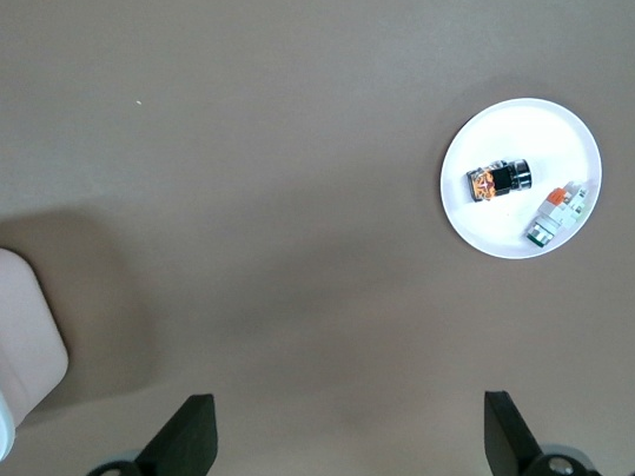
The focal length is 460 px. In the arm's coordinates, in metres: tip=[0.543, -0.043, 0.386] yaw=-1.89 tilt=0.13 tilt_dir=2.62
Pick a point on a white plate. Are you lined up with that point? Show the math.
White plate: at (535, 130)
Spot straight below the gripper: (375, 204)
Offset right in the image ~ 0.185 m
Offset up in the image ~ 0.084 m
Image right, in the arm's axes = (cos(yaw), sin(yaw)) = (cos(-1.89), sin(-1.89)) = (-0.314, -0.949)
Image up, in the arm's axes = (-sin(yaw), cos(yaw)) = (0.949, -0.314)
Move = offset right * image right + offset up * image up = 0.185 * (-0.314, -0.949) + 0.084 * (0.949, -0.314) = (0.022, -0.202) m
Target = tip + move = (0.543, -0.043) + (0.022, -0.202) = (0.565, -0.245) m
Length of the move = sqrt(0.022**2 + (-0.202)**2) = 0.203 m
Lined up (within 0.02 m)? 0.203 >= 0.02, so no
